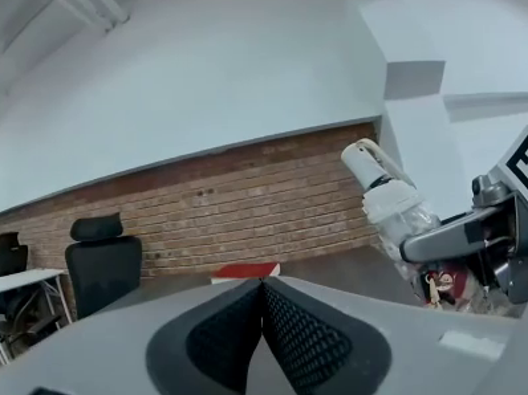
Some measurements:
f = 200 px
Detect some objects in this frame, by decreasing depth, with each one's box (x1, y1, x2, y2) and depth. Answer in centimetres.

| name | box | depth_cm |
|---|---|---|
| black office chair | [65, 213, 142, 318] | 99.7 |
| red book | [212, 262, 280, 282] | 82.6 |

